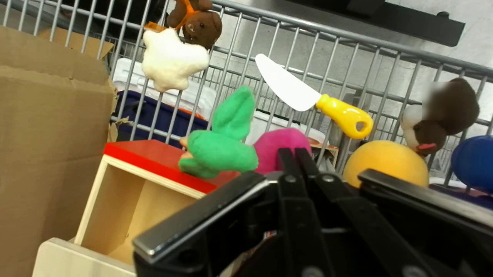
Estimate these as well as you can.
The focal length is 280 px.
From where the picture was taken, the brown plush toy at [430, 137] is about 24 cm away.
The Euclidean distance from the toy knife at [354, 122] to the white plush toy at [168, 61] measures 19 cm.
